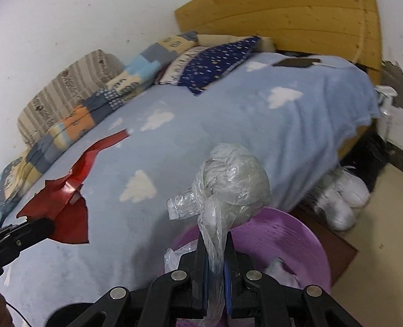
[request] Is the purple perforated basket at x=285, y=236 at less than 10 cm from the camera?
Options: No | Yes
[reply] No
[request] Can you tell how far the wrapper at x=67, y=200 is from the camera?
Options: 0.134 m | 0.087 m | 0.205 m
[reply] 0.134 m
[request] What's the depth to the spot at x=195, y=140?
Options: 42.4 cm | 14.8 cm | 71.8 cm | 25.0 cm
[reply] 42.4 cm
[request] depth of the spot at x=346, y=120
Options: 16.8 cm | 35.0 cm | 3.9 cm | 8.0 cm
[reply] 35.0 cm
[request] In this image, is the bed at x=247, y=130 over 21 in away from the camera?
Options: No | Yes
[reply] No
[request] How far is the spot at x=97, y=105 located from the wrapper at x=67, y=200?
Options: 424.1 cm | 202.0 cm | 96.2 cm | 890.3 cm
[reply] 96.2 cm
